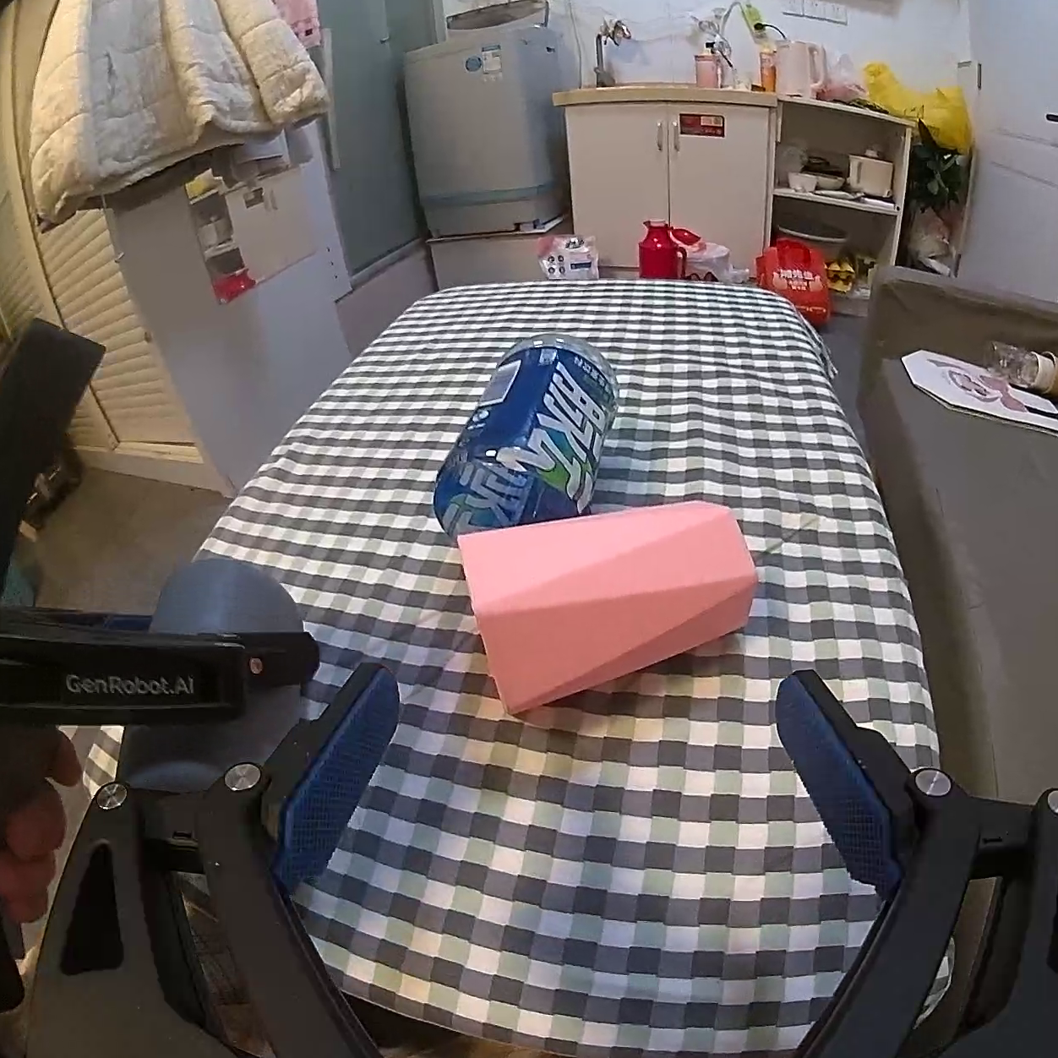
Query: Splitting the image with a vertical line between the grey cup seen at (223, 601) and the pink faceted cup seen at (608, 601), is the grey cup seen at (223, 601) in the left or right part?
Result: left
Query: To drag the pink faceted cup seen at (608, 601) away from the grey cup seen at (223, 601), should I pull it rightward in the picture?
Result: yes
